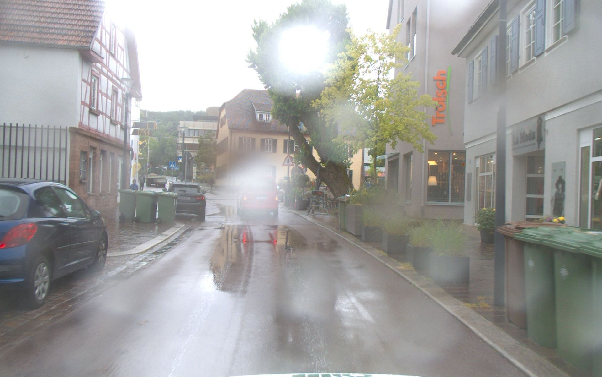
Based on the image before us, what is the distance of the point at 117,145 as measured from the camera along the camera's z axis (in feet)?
77.0

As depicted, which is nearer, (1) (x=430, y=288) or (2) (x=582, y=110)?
(1) (x=430, y=288)

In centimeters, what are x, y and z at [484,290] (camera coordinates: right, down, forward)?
(255, 142, 721)

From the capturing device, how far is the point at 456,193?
2373 centimetres

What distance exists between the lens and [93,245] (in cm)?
804

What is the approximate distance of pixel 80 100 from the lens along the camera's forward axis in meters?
18.4

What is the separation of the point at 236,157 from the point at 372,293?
5391 cm

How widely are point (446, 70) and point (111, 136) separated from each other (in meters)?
15.4

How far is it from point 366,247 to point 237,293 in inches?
225

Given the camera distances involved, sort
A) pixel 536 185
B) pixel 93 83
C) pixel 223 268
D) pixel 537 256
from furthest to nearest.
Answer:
pixel 93 83 → pixel 536 185 → pixel 223 268 → pixel 537 256

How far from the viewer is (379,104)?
46.4 ft

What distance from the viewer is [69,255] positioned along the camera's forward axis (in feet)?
19.6

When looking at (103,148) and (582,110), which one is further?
(103,148)

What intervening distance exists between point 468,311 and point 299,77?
61.0 feet

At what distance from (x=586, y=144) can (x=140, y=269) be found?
8542 mm

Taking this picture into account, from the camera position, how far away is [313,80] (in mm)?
21954

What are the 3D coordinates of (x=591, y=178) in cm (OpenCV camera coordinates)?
(531, -13, 941)

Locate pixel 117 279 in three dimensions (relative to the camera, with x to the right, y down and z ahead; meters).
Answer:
(-3.05, 1.45, 8.18)

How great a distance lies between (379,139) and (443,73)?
381 inches

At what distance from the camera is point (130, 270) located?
29.2 feet

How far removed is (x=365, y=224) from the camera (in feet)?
46.0

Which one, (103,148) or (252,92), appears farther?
(252,92)

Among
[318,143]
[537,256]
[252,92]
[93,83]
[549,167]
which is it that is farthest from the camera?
[252,92]
